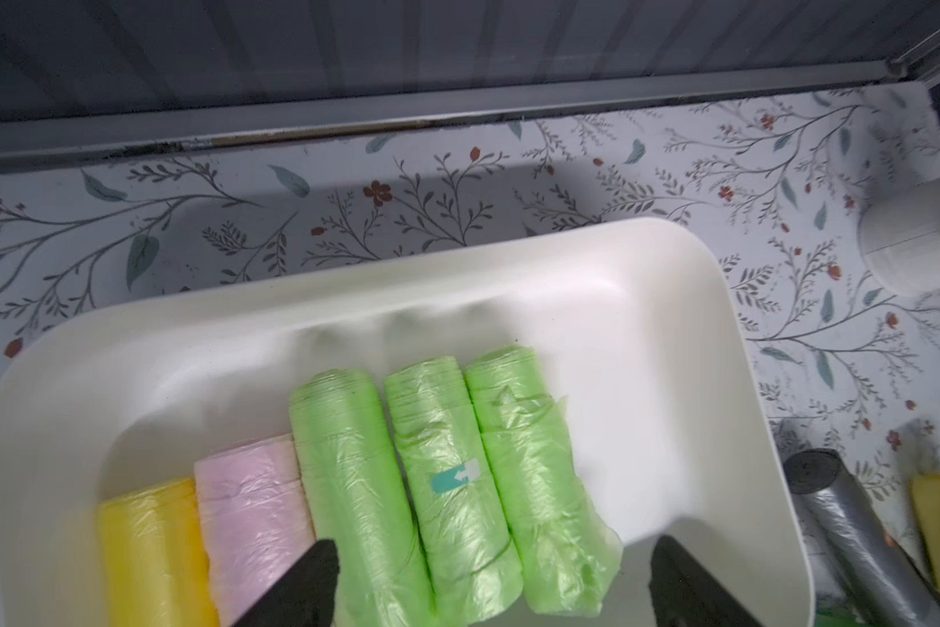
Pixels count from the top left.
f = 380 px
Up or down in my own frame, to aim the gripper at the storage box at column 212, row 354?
Down.
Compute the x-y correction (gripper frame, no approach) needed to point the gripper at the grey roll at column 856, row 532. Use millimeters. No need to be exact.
Right by 262 mm, down by 150 mm.
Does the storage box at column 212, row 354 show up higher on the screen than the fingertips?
Yes.
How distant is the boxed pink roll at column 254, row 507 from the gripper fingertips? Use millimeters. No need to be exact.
Roughly 149 mm.
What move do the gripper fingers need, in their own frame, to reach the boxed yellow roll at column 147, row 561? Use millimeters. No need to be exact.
Left by 158 mm, down by 76 mm, forward by 52 mm.
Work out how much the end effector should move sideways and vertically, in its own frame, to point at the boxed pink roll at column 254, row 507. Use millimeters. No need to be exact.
Left by 115 mm, down by 64 mm.
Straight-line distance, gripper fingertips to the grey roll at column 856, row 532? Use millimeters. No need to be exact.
Roughly 326 mm.
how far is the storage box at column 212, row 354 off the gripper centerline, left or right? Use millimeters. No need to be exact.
Left by 164 mm.
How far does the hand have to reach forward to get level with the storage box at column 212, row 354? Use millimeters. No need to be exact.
Roughly 135 mm.
